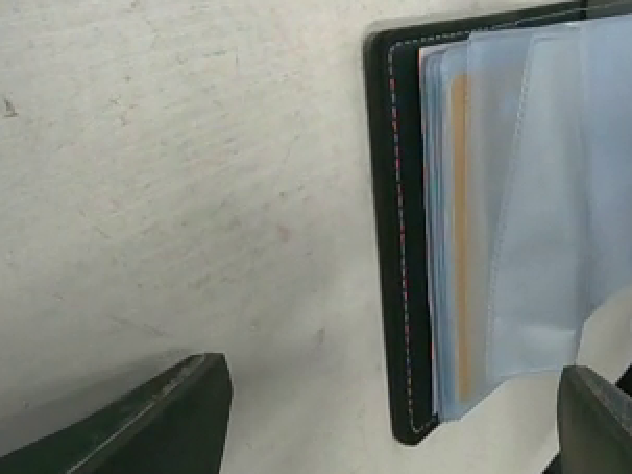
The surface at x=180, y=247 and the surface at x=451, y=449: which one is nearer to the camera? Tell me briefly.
The closer one is the surface at x=180, y=247.
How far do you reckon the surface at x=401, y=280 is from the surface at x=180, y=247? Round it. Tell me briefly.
Best guess: 0.06 m.
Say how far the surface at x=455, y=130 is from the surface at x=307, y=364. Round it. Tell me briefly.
It comes to 0.06 m.
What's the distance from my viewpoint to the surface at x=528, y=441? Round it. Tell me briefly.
Approximately 0.27 m.
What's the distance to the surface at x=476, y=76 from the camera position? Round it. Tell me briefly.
I'd estimate 0.19 m.
